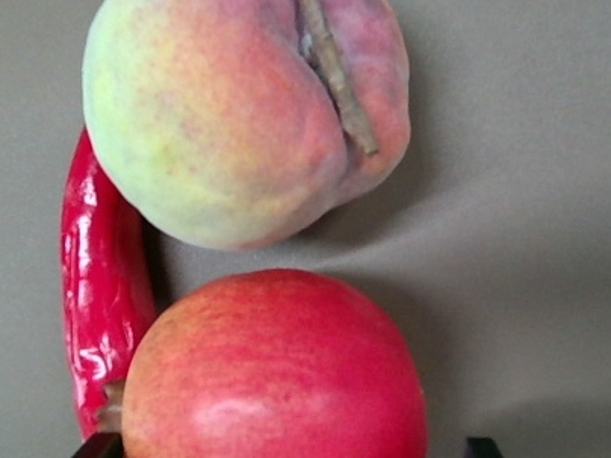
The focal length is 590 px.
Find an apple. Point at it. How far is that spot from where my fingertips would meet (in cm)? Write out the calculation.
Where the fingertips would meet: pixel (299, 449), depth ~ 16.4 cm
Apple: pixel (276, 417), depth ~ 11.9 cm
Ahead = object depth - fingertip depth = 11.9 - 16.4 = -4.5 cm
Right of the fingertips ~ -0.2 cm
Down from the fingertips ~ -2.3 cm
Straight-line distance = sqrt(ahead**2 + right**2 + down**2) = sqrt((-4.5)**2 + (-0.2)**2 + (-2.3)**2) = 5.1 cm
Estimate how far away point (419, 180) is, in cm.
18.2
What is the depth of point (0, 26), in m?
0.204
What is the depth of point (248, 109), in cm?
11.4
